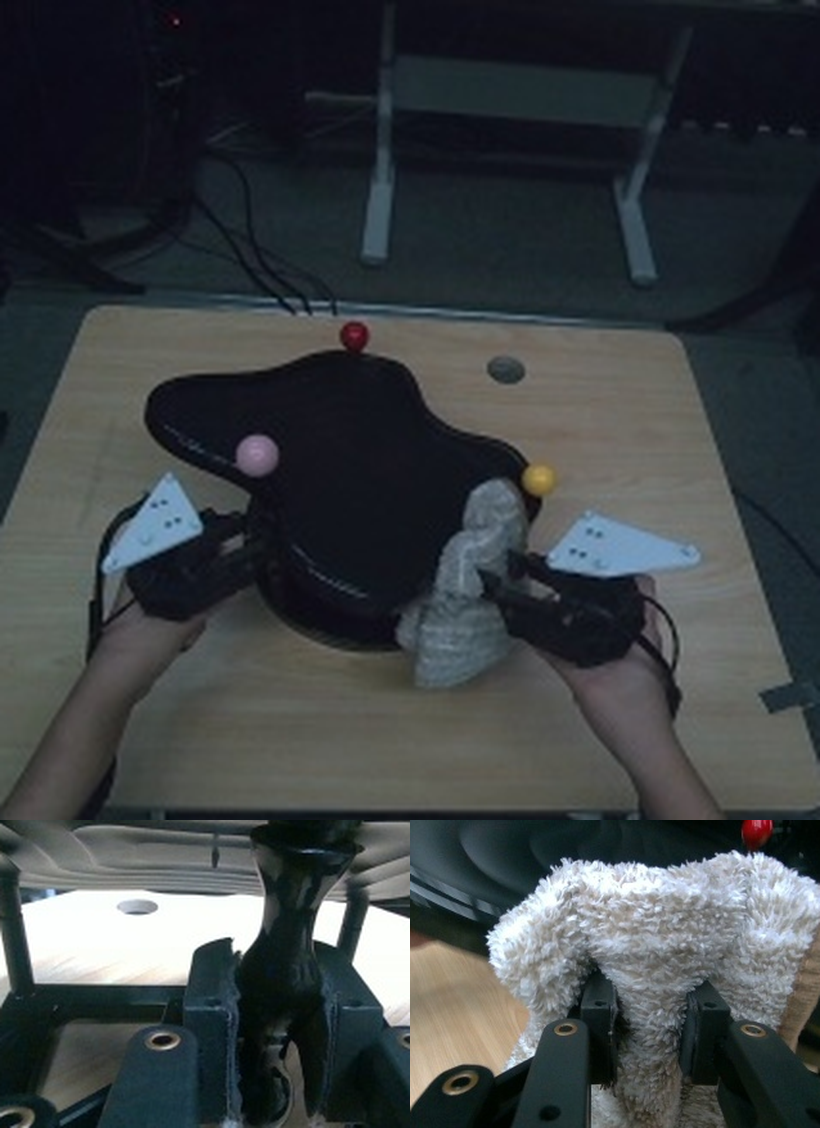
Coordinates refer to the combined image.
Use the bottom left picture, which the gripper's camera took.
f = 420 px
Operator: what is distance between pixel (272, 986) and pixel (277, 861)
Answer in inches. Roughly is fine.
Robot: 1 in.
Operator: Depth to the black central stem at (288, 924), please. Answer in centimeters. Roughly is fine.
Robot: 8 cm.
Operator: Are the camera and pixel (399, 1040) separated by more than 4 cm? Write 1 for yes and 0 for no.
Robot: 1
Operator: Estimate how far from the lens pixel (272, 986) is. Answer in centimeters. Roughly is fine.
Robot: 8 cm.
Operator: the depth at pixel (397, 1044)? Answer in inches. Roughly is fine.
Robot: 3 in.
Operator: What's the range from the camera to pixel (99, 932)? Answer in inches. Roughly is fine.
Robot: 17 in.
